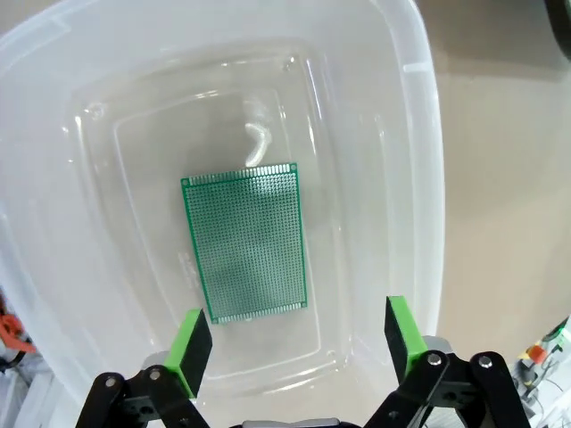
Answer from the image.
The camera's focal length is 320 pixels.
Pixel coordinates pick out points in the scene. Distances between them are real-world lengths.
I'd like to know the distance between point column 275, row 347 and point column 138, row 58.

10.1 inches.

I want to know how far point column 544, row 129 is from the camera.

10.8 inches.

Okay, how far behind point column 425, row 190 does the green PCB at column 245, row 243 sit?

3.6 inches.

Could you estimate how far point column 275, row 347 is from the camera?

10.9 inches.

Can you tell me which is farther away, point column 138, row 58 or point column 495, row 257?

Point column 495, row 257.

